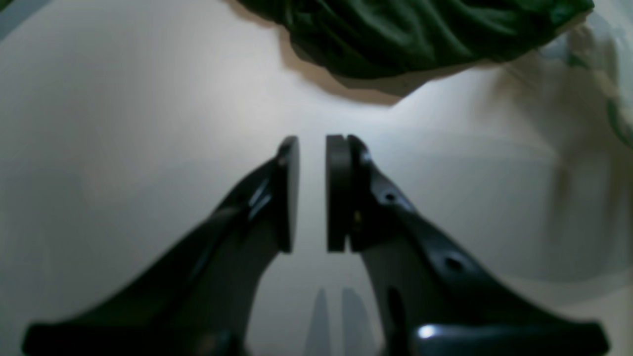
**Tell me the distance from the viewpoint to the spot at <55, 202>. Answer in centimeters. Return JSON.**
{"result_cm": 16.4}

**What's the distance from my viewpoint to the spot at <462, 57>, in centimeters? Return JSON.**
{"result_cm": 21.3}

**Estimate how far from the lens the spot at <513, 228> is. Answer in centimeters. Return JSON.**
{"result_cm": 17.6}

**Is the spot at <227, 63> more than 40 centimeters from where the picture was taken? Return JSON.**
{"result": false}

